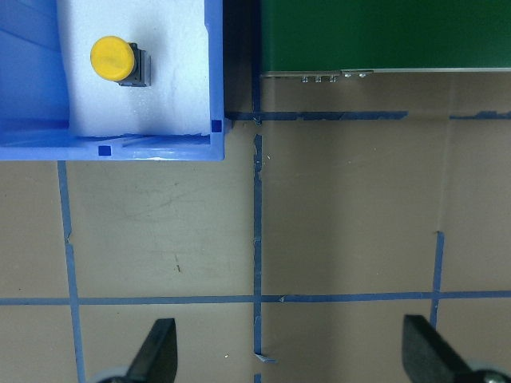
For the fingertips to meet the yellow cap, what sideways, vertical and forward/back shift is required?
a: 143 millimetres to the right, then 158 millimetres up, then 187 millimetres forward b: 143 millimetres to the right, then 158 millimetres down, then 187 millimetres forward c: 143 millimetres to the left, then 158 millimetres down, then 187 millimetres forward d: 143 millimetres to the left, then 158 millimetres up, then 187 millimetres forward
d
